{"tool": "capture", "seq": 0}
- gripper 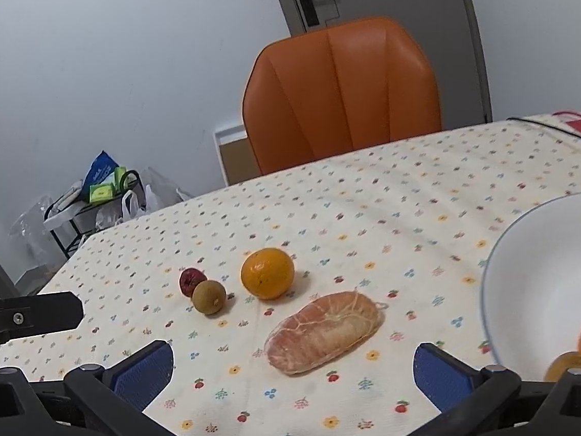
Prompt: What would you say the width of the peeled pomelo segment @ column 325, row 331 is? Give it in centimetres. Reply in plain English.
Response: The peeled pomelo segment @ column 325, row 331 is roughly 3.8cm across.

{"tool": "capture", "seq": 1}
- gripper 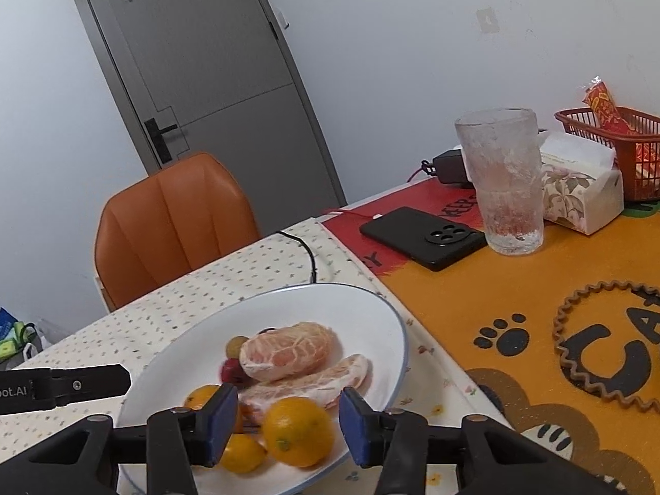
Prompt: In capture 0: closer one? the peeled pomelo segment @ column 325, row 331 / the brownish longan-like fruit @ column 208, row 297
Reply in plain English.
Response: Comparing the peeled pomelo segment @ column 325, row 331 with the brownish longan-like fruit @ column 208, row 297, the nearer to the camera is the peeled pomelo segment.

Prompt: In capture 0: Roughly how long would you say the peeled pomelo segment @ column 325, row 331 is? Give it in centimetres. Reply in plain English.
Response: The span of the peeled pomelo segment @ column 325, row 331 along its longest direction is 7.4cm.

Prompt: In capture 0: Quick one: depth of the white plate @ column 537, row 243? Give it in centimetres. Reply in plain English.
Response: The z-distance from the camera to the white plate @ column 537, row 243 is 20.2cm.

